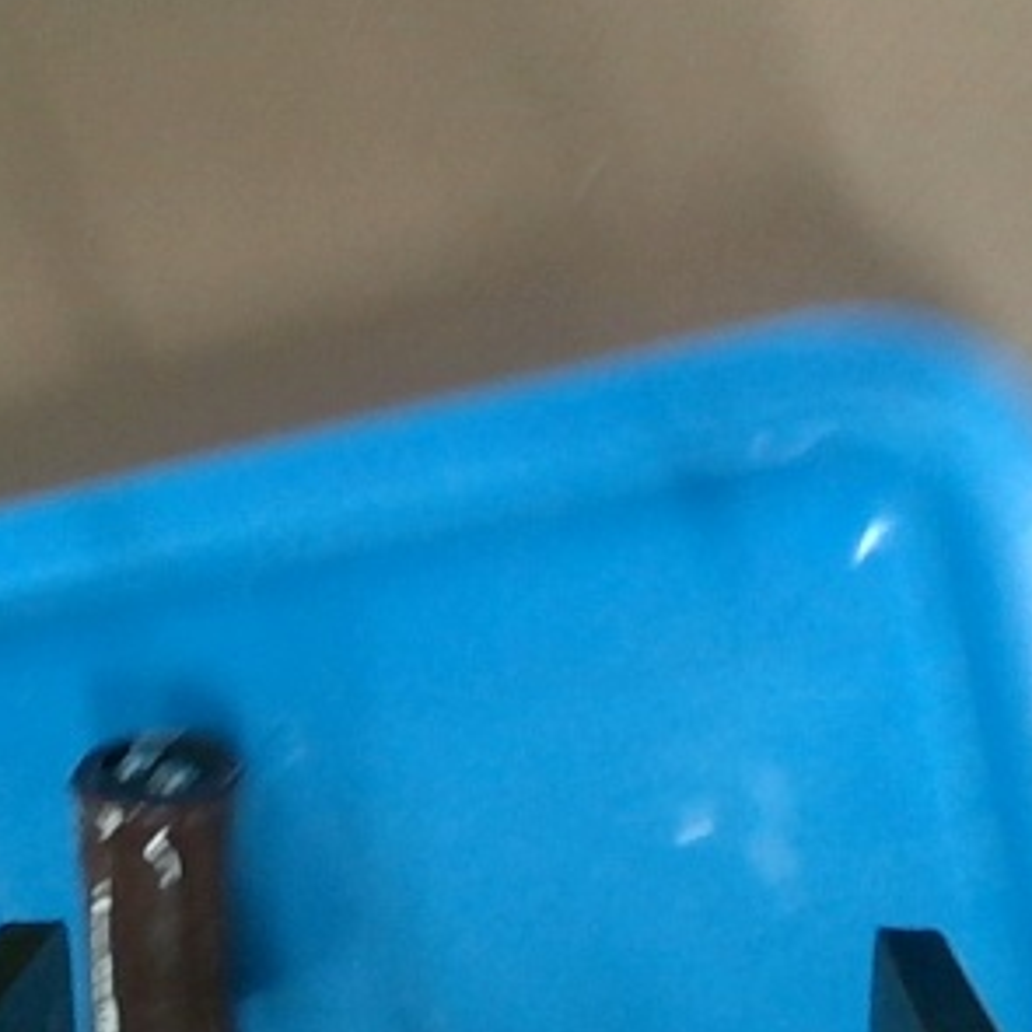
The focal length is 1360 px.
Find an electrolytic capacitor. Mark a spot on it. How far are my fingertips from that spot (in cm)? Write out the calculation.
Where the fingertips would meet: pixel (471, 1003), depth ≈ 16.4 cm
Electrolytic capacitor: pixel (155, 921), depth ≈ 24.0 cm
Ahead = object depth − fingertip depth = 24.0 − 16.4 = 7.6 cm
Right of the fingertips ≈ -6.1 cm
Down from the fingertips ≈ 1.4 cm
Straight-line distance = √(ahead² + right² + down²) = √(7.6² + (-6.1)² + 1.4²) = 9.8 cm
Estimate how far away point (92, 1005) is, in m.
0.249
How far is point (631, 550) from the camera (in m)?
0.230
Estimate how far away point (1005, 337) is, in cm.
21.3
